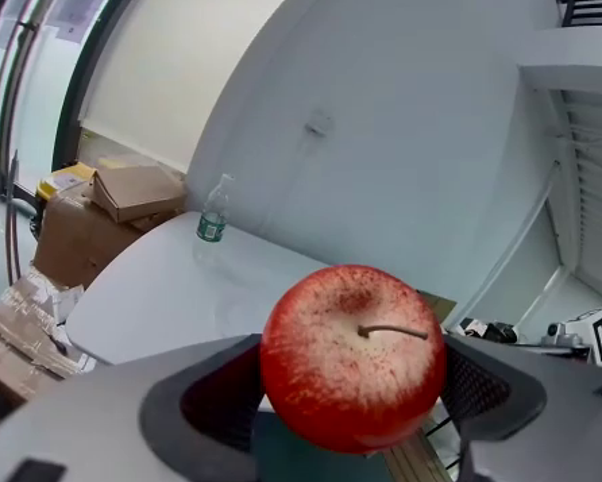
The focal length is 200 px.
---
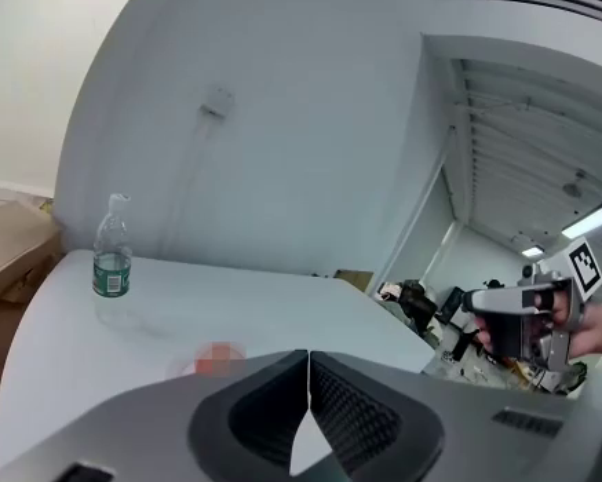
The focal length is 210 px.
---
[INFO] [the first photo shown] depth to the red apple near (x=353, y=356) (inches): 2.9
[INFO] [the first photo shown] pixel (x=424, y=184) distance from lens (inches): 33.5
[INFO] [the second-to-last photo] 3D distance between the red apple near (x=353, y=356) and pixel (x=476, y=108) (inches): 50.8
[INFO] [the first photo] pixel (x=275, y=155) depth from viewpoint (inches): 29.0
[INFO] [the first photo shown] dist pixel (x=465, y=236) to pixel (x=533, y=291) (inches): 142.6
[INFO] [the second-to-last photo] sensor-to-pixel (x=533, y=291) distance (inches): 86.9
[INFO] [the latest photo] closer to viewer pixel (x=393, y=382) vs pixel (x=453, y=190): pixel (x=393, y=382)
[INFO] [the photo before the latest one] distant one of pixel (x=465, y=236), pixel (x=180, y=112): pixel (x=465, y=236)
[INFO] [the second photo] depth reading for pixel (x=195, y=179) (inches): 23.4
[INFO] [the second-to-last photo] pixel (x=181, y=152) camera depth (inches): 34.3
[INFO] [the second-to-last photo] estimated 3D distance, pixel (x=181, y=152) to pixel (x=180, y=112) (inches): 7.1
